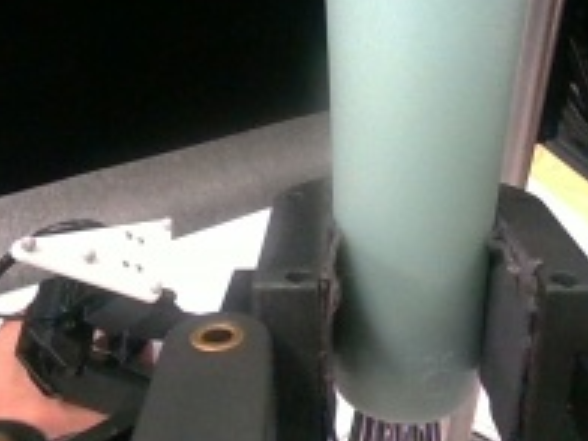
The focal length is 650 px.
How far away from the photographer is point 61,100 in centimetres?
126.7

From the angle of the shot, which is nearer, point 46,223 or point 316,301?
point 316,301

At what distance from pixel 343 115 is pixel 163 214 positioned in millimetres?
1347

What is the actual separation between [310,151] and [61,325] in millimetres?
1226

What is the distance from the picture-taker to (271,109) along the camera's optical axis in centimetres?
150.7

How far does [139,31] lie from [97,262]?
3.321 feet

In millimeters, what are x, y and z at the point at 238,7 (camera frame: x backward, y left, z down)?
(-1294, 108, -423)

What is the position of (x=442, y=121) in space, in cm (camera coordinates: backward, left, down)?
(-7.6, -1.8, -1.2)

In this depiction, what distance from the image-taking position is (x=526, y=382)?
7.7 cm

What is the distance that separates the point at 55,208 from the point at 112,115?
26.4 cm

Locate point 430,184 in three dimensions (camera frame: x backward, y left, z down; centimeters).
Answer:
(-7.9, -1.7, -0.4)

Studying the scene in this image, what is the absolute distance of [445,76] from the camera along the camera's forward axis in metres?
0.073

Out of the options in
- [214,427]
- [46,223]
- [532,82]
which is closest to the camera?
[214,427]

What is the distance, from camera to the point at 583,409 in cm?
7.3

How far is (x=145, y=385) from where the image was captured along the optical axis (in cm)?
34.8

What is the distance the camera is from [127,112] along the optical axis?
134.6 cm

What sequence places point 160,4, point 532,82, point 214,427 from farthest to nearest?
point 160,4 > point 532,82 > point 214,427

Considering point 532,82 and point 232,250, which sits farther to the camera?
point 232,250

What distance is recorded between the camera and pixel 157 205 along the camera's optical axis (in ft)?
4.669

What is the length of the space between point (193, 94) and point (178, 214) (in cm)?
25.5

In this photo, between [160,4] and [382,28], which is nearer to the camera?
[382,28]

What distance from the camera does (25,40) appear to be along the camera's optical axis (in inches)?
45.77
